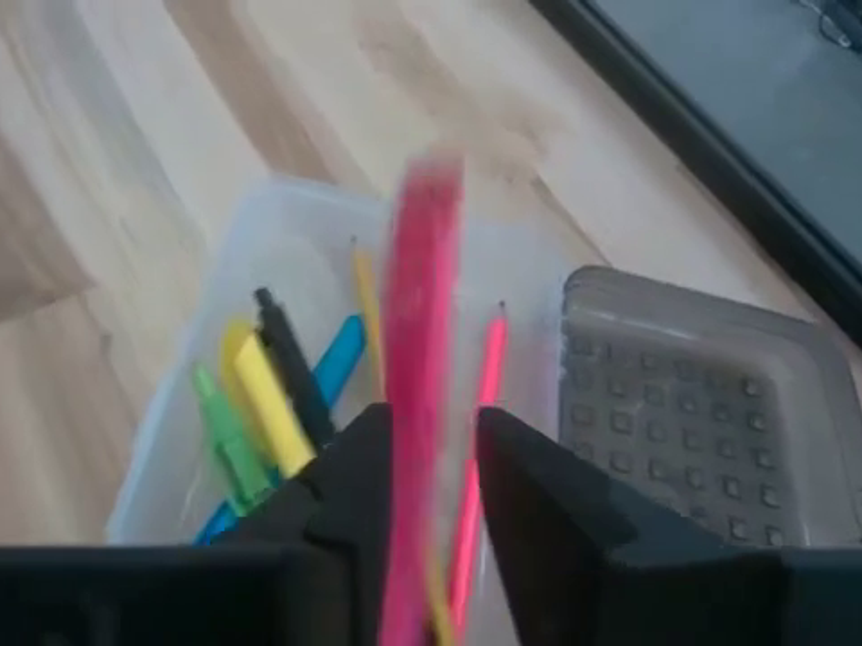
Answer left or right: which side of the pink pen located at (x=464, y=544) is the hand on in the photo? left
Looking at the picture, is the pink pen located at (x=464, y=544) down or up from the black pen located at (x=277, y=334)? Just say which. down
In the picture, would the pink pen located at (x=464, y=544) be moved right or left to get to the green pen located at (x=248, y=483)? left
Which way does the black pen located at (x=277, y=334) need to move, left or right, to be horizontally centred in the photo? right
